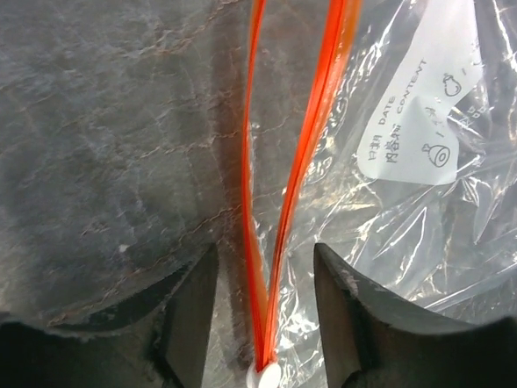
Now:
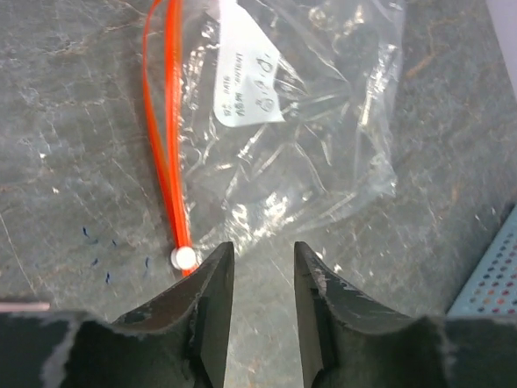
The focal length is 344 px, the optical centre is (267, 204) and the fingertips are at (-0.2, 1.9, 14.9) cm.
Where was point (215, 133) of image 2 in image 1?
[345, 188]
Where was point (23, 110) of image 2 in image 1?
[90, 170]
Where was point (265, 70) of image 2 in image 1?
[447, 93]
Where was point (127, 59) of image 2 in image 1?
[247, 62]
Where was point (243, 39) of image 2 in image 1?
[441, 40]
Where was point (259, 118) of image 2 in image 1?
[419, 173]
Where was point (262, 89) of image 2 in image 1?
[435, 126]
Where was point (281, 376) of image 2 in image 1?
out of view
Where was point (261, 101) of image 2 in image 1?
[430, 146]
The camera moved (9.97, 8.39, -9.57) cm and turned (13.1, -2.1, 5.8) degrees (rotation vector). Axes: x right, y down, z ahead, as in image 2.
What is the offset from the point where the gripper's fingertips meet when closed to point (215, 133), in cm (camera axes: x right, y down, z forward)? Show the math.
Same point in image 1: (345, 188)
Lens distortion: small
Corrected for the turn = (345, 188) rotated by (-13.1, 2.1, -5.8) degrees = (361, 259)
Disparity in x = 361 - 215 = 146 px
Pixels from centre = 361 - 267 = 94 px
Depth = (focal length × move right - pixels from centre × move ahead) / disparity = (344 × 9.97 - 94 × (-9.57)) / 146 = (3429.68 - (-899.58)) / 146 = 4329.26 / 146 = 29.7 cm
Right of the camera = (x - centre x) × depth / focal length = (215 - 267) × 29.7 / 344 = -4.5 cm
Down from the camera = (y - centre y) × depth / focal length = (133 - 204) × 29.7 / 344 = -6.1 cm
Offset = (right, down, depth) - fingertips = (-4.5, -6.1, 29.7) - (-0.2, 1.9, 14.9) = (-4.3, -8.0, 14.8) cm
Between the fingers? no
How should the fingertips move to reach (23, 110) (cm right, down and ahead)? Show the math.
Same point in image 1: (90, 170)
Lens distortion: small
Corrected for the turn = (90, 170) rotated by (-13.1, 2.1, -5.8) degrees = (106, 266)
Disparity in y = 266 - 110 = 156 px
Pixels from centre = 266 - 204 = 62 px
Depth = (focal length × move down - pixels from centre × move ahead) / disparity = (344 × 8.39 - 62 × (-9.57)) / 156 = (2886.16 - (-593.34)) / 156 = 3479.5 / 156 = 22.3 cm
Right of the camera ≈ -16.1 cm
Down from the camera ≈ -6.2 cm
Offset = (right, down, depth) - fingertips = (-16.1, -6.2, 22.3) - (-0.2, 1.9, 14.9) = (-15.9, -8.1, 7.4) cm
Between the fingers? no
